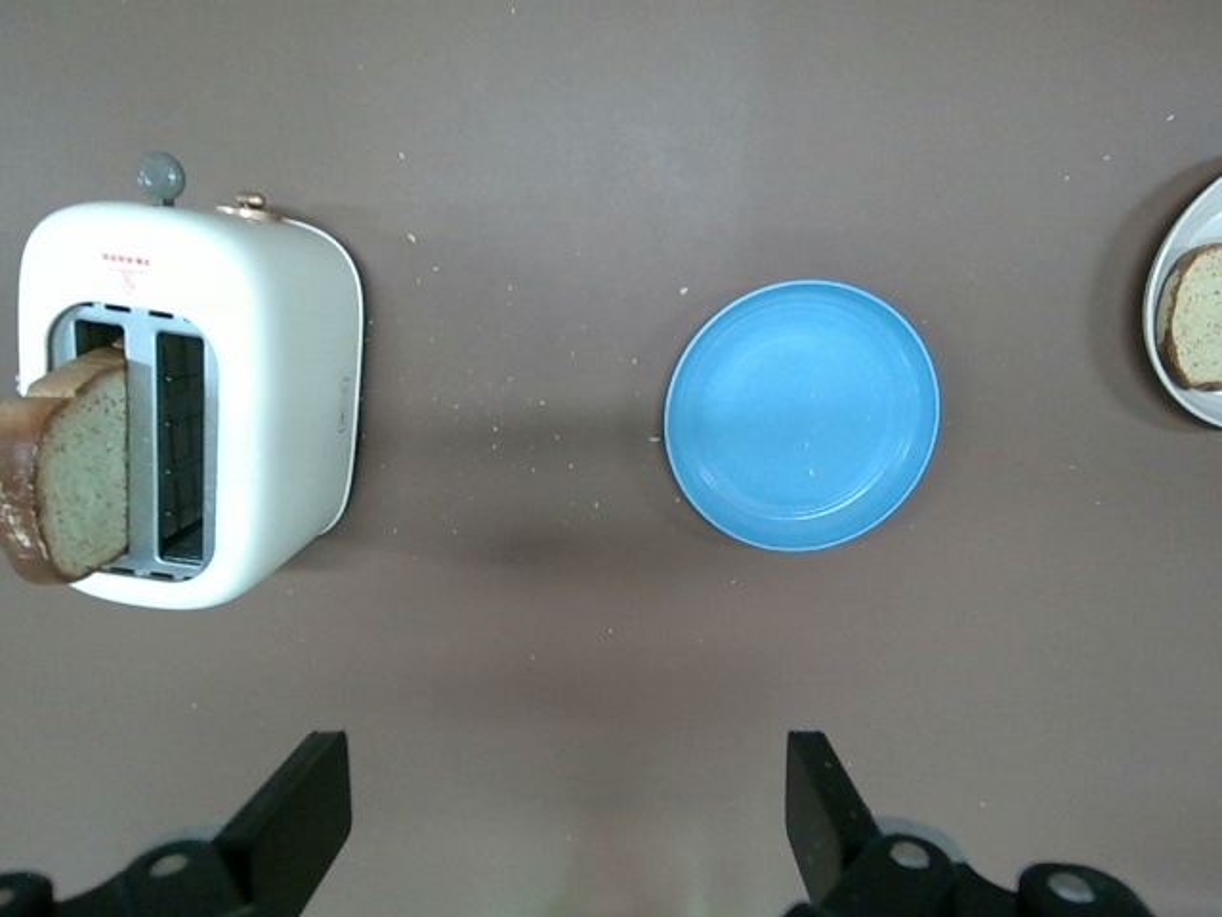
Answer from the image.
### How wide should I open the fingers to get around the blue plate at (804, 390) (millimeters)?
roughly 199 mm

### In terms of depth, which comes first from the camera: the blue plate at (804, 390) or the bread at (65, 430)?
Going with the bread.

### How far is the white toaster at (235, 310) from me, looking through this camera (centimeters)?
Close to 38.0 cm.

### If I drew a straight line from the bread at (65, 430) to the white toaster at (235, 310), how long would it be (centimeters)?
Around 9.6 cm.

